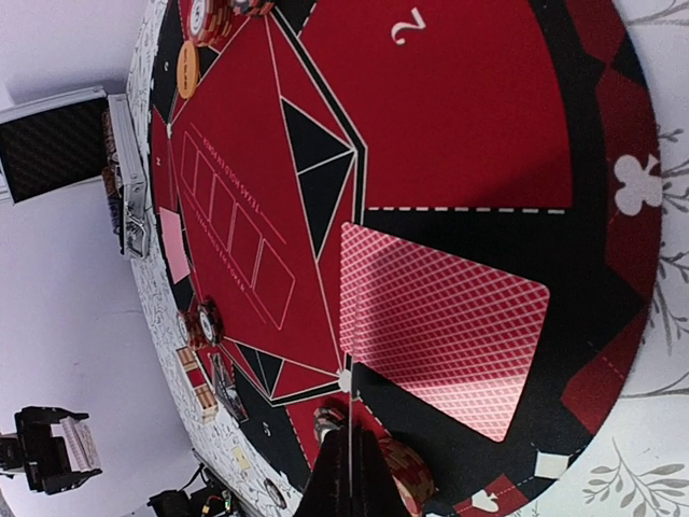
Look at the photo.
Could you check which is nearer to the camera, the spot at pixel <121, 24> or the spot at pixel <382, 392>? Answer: The spot at pixel <382, 392>
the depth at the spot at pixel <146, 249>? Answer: 51.1 cm
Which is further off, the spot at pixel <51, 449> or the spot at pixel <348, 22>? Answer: The spot at pixel <51, 449>
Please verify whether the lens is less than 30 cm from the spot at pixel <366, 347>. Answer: Yes
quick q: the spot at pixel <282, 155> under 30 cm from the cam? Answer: Yes
